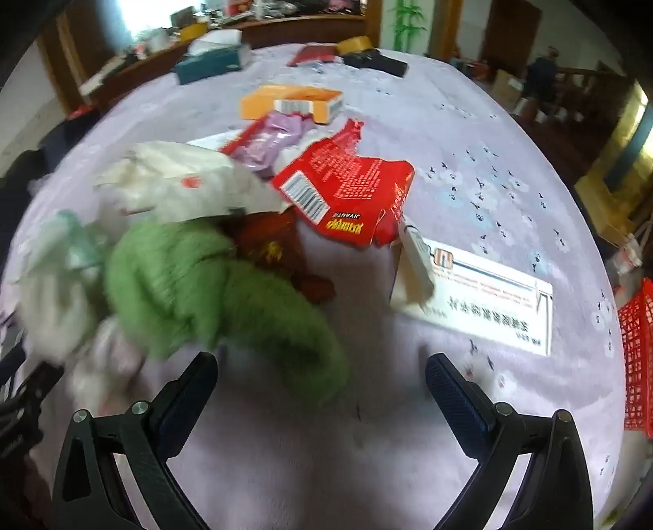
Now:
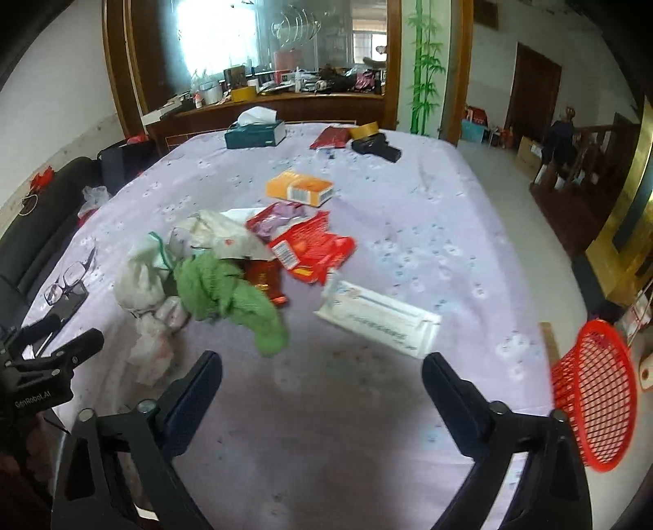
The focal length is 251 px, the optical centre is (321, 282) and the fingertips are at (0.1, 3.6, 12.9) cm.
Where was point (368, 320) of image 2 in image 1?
[481, 306]
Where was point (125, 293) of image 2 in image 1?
[30, 337]
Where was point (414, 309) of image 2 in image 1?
[523, 276]
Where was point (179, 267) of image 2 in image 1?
[108, 257]
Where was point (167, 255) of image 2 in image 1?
[90, 240]
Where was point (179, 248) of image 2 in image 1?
[120, 221]
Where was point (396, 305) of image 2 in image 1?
[503, 273]
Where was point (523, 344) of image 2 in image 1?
[609, 311]
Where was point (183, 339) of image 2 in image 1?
[146, 393]
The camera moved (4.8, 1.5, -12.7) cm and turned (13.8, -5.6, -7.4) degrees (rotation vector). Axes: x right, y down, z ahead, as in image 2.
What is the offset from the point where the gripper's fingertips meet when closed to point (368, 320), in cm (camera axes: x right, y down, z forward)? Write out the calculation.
In image 1: (481, 306)
Lens distortion: too large to triangulate
Estimated depth ~ 22.5 cm
Right of the camera = (x - centre x) * depth / focal length = (368 - 321) * 22.5 / 251 = 4.2 cm
Down from the camera = (y - centre y) * depth / focal length = (320 - 282) * 22.5 / 251 = 3.4 cm
From the fingertips = (right, down, depth) - fingertips = (4.2, 3.4, 22.5) - (0.1, 3.6, 12.9) = (4.1, -0.2, 9.6) cm
Is that point where the fingertips would close? no
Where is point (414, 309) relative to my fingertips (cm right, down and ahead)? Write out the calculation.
In image 1: (523, 276)
Lens distortion: too large to triangulate
Estimated depth ~ 22.9 cm
Right of the camera ~ 8.9 cm
Down from the camera ~ 2.6 cm
From the fingertips = (right, down, depth) - fingertips = (8.9, 2.6, 22.9) - (0.1, 3.6, 12.9) = (8.8, -1.0, 10.0) cm
Is that point where the fingertips would close? no
